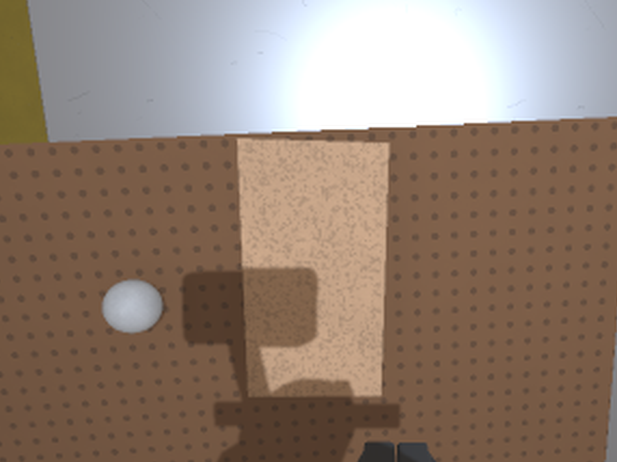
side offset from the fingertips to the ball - Left by 18.8 centimeters
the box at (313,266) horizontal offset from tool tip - Left by 4.8 centimeters
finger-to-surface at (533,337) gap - 29.6 centimeters
